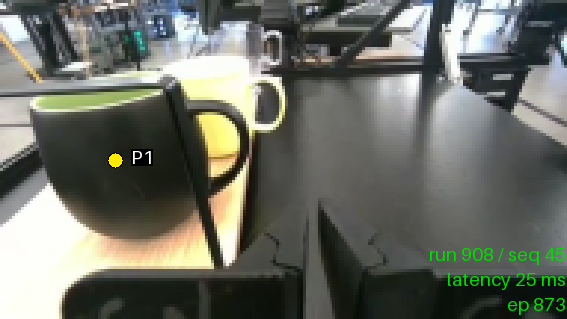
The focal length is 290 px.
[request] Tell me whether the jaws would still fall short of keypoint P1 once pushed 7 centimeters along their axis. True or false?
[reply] false
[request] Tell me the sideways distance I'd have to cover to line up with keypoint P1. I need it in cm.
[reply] 10.6 left
